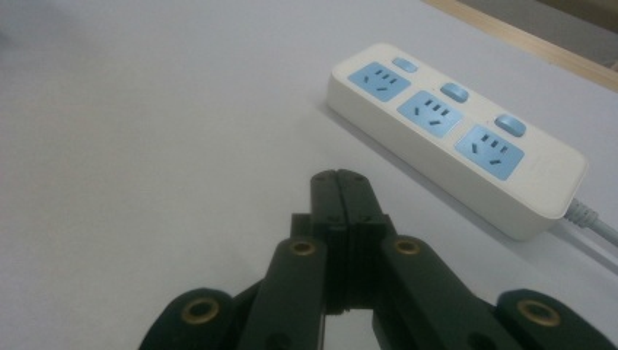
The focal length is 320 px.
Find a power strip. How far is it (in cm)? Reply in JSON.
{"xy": [503, 166], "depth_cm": 18.4}
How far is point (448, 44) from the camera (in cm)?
32.4
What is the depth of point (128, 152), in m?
0.20
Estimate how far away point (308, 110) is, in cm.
24.1
